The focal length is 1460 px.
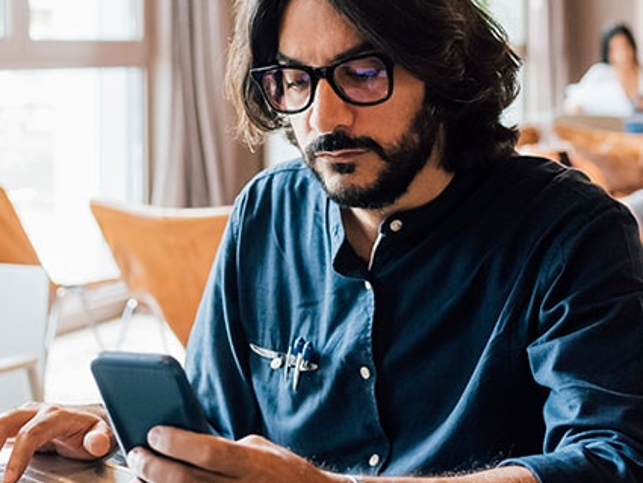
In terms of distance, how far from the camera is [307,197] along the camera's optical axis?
1.72 m

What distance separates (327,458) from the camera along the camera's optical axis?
158 cm

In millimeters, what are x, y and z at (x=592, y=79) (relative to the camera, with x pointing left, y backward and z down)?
(-1621, -8803, -970)

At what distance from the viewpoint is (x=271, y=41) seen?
5.51 ft

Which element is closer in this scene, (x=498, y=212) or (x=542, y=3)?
(x=498, y=212)

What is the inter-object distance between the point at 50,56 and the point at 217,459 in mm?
4812

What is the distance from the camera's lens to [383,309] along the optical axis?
61.3 inches

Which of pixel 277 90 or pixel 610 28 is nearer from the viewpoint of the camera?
pixel 277 90

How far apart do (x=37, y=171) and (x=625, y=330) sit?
15.8ft

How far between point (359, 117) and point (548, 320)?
31 cm

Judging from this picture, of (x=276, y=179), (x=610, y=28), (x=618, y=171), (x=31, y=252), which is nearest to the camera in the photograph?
(x=276, y=179)

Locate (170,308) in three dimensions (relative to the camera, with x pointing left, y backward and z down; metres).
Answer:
(0.40, -3.84, 0.18)

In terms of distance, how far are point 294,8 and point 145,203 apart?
4780mm

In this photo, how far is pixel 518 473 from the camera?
1246 mm

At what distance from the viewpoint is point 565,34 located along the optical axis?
35.9 ft

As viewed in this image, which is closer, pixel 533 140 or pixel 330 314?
pixel 330 314

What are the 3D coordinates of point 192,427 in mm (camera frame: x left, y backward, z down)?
(94, -1057, 136)

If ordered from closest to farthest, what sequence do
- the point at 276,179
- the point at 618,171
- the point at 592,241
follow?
the point at 592,241
the point at 276,179
the point at 618,171

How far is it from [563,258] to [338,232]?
29 centimetres

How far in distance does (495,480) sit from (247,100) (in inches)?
28.7

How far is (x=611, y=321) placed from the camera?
1365 mm

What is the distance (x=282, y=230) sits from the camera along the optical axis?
1.72m

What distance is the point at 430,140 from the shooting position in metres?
1.58
